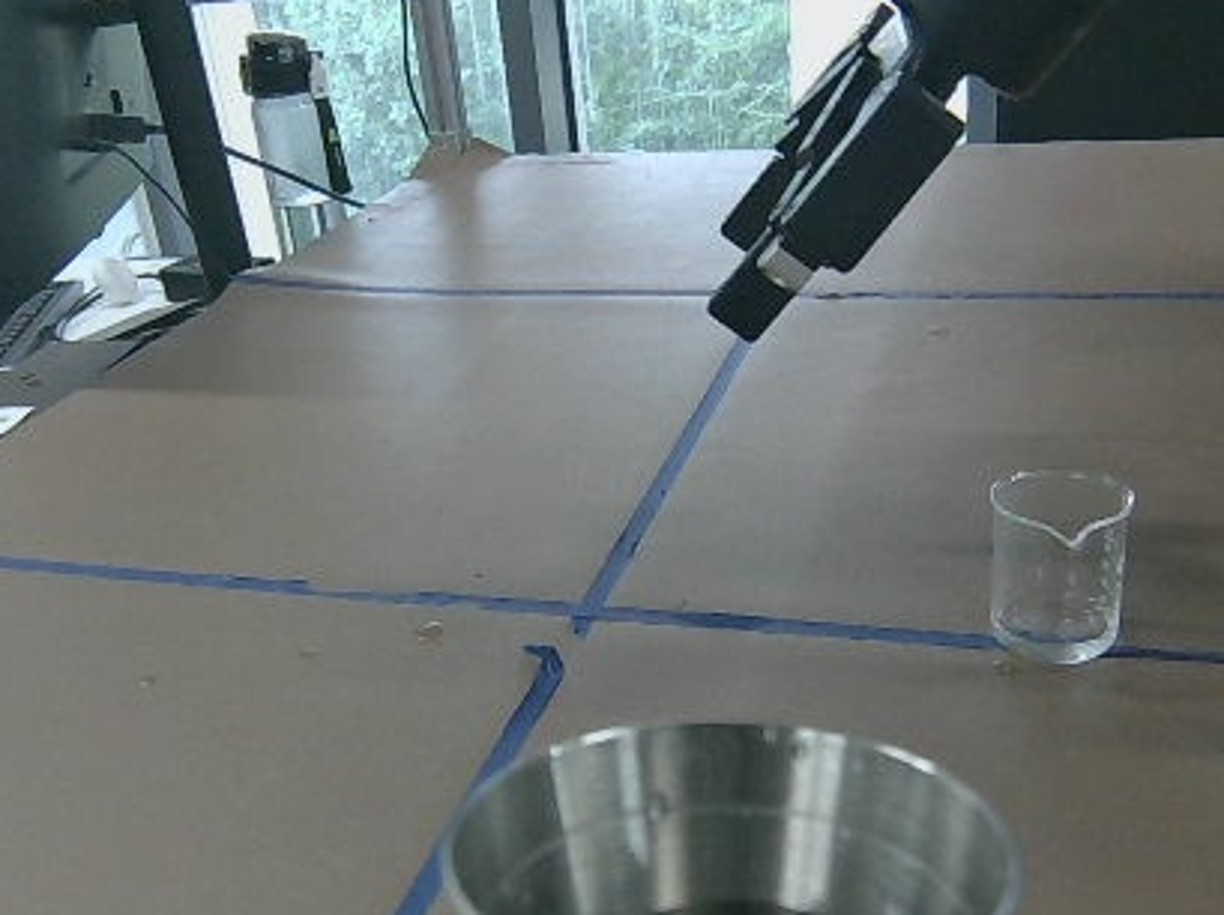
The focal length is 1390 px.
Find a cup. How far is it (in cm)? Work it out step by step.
Position in the image: (1060, 533)
Edge pixels: (992, 566), (1123, 566)
Span in pixels = 1123 - 992 = 131 px
Physical span: about 4.5 cm
Depth = focal length * physical span / span in pixels = 1390 * 4.5 / 131 = 47.7 cm
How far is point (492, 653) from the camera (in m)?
0.555
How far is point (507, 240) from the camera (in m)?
1.076
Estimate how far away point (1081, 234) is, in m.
0.954
